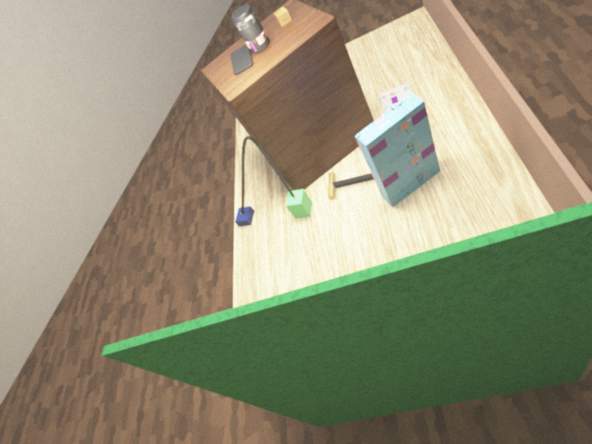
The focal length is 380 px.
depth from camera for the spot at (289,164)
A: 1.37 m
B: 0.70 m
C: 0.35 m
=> A
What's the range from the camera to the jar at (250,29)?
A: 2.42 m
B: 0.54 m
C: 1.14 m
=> C
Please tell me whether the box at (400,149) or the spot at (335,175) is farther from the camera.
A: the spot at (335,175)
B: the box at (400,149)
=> A
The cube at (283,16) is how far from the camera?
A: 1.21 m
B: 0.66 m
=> A
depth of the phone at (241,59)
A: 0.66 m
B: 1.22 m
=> B
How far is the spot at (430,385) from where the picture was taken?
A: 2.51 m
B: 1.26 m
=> B
